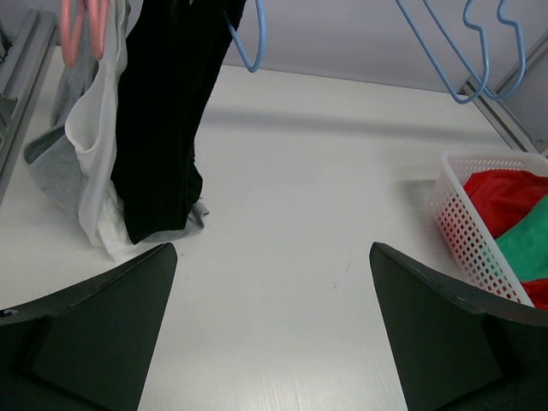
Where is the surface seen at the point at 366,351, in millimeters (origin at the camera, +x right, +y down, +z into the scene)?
(115, 180, 427)

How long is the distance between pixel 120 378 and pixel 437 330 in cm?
9.1

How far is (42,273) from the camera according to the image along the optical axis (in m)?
0.383

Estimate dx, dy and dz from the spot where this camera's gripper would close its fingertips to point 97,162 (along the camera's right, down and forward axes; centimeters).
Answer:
(-16.6, -6.2, 16.2)

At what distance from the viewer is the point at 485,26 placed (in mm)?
789

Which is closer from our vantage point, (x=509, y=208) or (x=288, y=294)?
(x=288, y=294)

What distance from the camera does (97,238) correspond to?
38.6cm

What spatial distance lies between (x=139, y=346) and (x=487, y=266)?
0.492m

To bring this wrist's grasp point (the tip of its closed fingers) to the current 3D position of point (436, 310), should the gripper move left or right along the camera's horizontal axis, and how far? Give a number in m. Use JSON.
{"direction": "right", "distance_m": 0.045}

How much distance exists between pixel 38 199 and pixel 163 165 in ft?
0.666

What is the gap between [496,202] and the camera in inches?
20.78

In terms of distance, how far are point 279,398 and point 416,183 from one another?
1.505 ft

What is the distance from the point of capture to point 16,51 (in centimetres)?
53.0

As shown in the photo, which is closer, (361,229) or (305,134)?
(361,229)

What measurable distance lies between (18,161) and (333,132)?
51.9cm

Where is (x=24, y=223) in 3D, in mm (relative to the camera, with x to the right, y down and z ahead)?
(-311, 15, 410)

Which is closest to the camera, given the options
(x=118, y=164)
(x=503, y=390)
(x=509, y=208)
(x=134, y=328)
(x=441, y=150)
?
(x=503, y=390)

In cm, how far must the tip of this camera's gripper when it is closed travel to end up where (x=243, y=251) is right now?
32.0

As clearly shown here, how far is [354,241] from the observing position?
0.521 m

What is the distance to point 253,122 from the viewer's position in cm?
62.3

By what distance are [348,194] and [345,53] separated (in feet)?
1.287

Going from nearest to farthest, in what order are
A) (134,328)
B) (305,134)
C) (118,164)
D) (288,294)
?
(134,328)
(118,164)
(288,294)
(305,134)

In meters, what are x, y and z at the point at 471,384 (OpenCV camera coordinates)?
(0.044, 0.039, 0.074)

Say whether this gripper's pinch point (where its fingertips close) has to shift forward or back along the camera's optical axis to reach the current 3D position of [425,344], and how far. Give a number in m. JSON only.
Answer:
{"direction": "back", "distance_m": 0.052}

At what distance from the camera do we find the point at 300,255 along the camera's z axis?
0.483 m

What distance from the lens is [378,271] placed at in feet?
0.458

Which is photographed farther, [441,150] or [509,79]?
[509,79]
